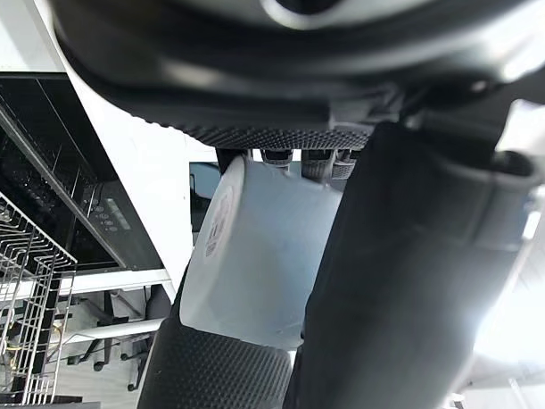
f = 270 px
Input: please estimate depth for the cup at (259, 252)
(Unit: millimetres) Return JSON.
Output: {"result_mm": 81}
Input: Tell me the distance from the viewpoint to the spot at (218, 283). (Unit: millimetres) Return JSON.
Output: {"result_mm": 80}
Input: What depth does the camera see the spot at (212, 407) at, in millimetres? Return JSON.
Output: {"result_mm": 113}
Input: Give the 3D distance separating the cup at (259, 252) and the spot at (236, 142). (Unit: millimetres) Return JSON.
Output: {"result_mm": 33}
